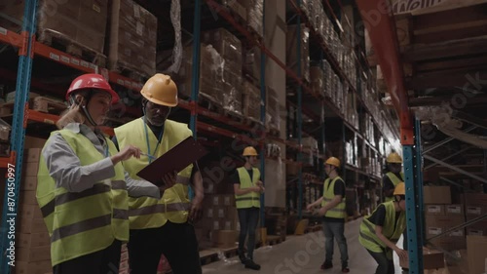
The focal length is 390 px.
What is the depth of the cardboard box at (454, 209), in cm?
596.9
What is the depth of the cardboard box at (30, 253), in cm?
351.9
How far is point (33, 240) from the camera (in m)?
3.53
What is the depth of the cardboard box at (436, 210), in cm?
618.8
